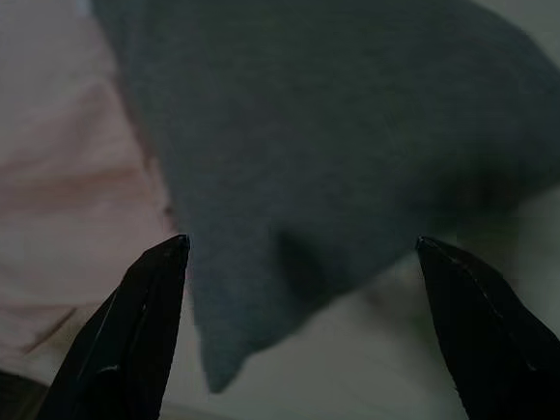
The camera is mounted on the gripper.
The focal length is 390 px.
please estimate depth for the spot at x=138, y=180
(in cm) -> 30.9 cm.
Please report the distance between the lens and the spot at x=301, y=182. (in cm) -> 18.1 cm.
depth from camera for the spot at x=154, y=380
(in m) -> 0.081 m.
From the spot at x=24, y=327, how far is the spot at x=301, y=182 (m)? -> 0.335 m.
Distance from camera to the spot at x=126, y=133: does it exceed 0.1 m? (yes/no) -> Yes.
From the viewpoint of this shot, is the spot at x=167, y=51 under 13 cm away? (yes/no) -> No.
